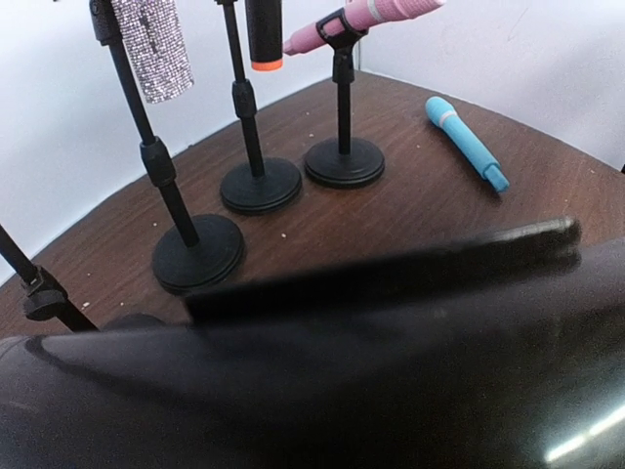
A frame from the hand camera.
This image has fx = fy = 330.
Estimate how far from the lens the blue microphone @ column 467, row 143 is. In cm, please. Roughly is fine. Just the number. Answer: 44
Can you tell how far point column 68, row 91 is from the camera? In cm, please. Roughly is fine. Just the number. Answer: 34
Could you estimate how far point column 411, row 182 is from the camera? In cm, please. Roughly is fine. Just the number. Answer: 42
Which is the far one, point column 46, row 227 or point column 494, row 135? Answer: point column 494, row 135
